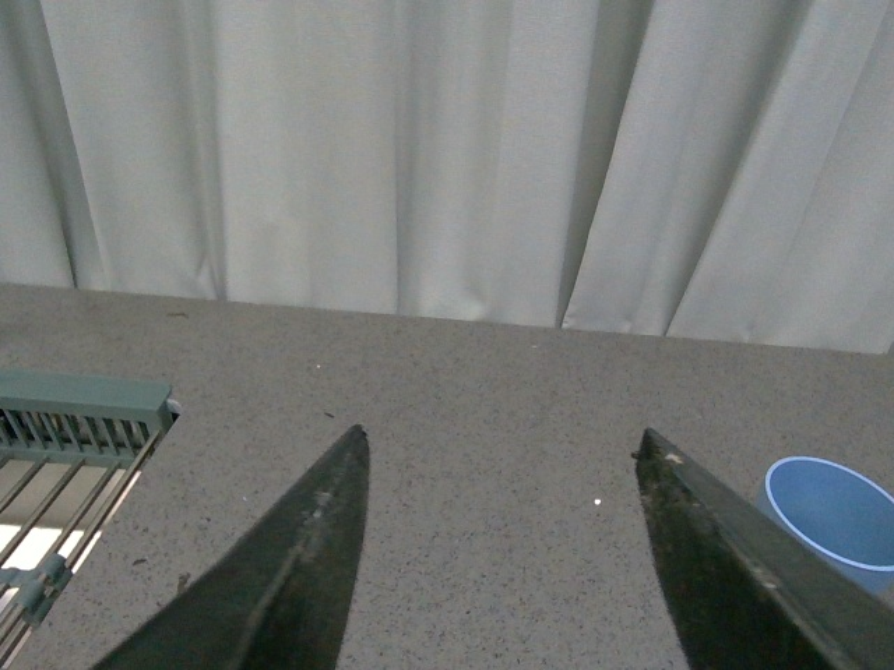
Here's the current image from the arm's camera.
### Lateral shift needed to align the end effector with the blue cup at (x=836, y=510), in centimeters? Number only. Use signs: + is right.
24.6

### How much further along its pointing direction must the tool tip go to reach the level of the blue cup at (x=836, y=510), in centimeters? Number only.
18.0

